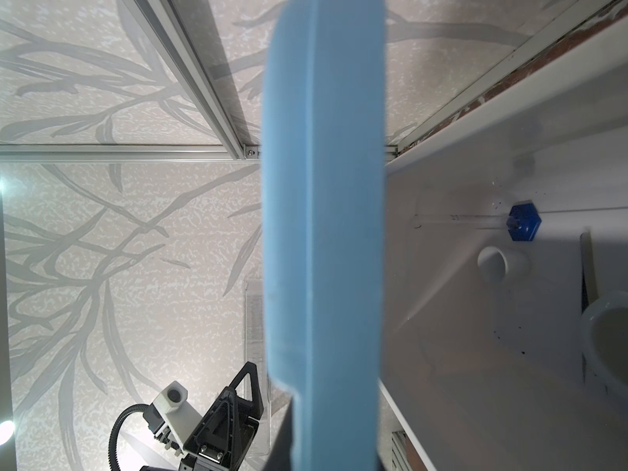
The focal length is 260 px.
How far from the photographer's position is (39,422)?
25.51 inches

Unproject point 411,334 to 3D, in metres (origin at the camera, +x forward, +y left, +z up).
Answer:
(0.348, -0.129, -0.123)

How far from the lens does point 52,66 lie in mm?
355

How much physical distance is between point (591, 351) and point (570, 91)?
0.714 feet

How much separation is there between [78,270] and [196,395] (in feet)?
1.33

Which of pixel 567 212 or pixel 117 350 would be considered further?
pixel 117 350

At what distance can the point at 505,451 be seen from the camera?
0.638 ft

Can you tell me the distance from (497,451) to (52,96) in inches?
27.08

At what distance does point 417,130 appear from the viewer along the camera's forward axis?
1.869 feet

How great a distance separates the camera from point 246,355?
68.9cm

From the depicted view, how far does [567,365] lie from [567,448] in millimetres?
96

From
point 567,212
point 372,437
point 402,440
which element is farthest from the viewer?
point 402,440

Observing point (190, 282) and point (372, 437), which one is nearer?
point (372, 437)

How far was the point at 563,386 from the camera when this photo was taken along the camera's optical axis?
0.834 ft

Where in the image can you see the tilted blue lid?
(320, 204)

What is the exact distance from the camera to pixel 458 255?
34.7 cm

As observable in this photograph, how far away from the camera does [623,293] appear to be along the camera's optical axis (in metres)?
0.19

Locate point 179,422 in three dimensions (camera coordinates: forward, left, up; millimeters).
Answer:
(355, 178, -234)
